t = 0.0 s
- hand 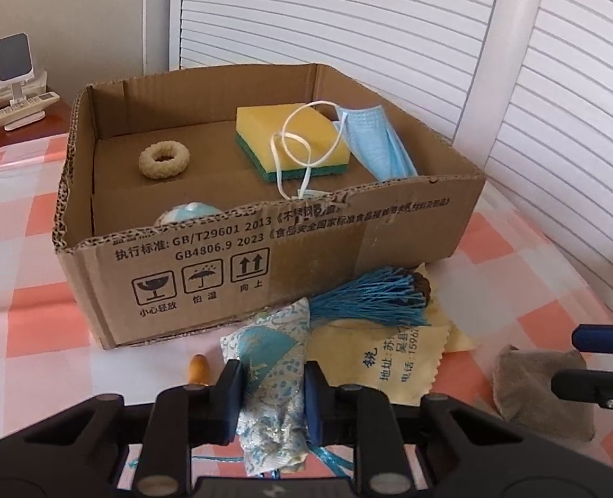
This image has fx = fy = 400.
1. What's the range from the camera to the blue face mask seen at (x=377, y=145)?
22.7 centimetres
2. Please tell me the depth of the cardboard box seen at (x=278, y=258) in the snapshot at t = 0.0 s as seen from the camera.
20.1 centimetres
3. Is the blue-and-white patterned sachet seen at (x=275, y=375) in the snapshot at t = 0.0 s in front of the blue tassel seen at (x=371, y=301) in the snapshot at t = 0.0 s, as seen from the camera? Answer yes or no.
Yes
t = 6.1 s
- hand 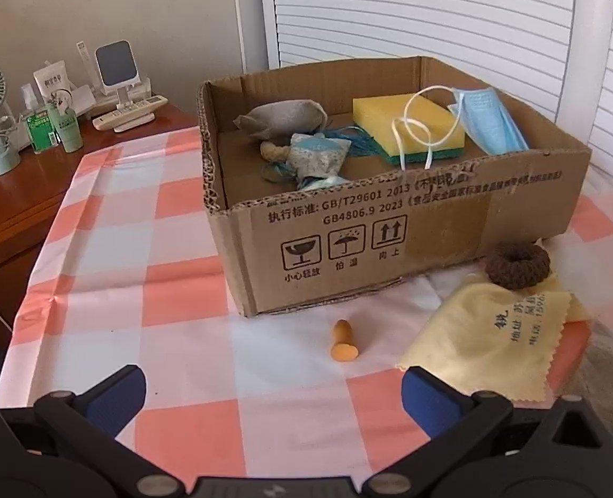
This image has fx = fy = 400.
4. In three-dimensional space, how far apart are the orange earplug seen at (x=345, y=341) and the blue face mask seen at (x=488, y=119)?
16.2 centimetres
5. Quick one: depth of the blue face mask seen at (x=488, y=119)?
22.1 centimetres
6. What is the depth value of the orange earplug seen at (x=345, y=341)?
19.8 centimetres
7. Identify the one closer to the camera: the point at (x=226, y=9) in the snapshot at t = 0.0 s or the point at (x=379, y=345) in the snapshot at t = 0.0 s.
The point at (x=379, y=345) in the snapshot at t = 0.0 s
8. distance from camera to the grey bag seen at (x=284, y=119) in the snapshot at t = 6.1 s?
30.9 centimetres
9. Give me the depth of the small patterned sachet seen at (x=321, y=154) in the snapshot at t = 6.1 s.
27.7 centimetres
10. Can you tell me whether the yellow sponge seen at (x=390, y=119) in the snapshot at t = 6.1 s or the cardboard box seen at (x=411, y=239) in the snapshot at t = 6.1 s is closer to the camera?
The cardboard box
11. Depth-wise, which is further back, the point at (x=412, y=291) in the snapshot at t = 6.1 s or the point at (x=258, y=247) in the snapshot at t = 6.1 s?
The point at (x=412, y=291) in the snapshot at t = 6.1 s
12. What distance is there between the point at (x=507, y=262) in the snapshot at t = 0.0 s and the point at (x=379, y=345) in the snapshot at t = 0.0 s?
18.0 centimetres
